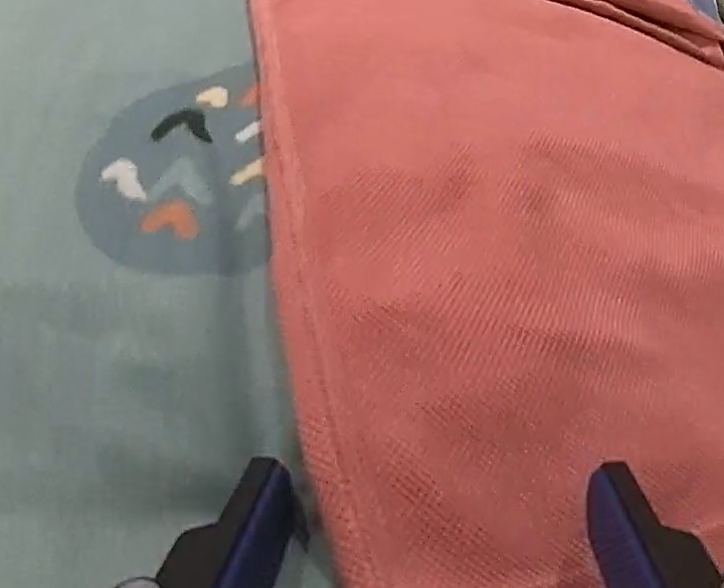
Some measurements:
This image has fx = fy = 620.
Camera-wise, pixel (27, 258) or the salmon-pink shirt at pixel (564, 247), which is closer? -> Pixel (27, 258).
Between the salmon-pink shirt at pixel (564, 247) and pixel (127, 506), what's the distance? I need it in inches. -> 5.2 in.
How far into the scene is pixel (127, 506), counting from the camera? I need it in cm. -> 10.3 cm.
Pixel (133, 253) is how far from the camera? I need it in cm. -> 13.9 cm.
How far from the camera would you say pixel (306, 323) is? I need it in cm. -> 13.4 cm.
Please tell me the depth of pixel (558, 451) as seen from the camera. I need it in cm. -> 12.8 cm.
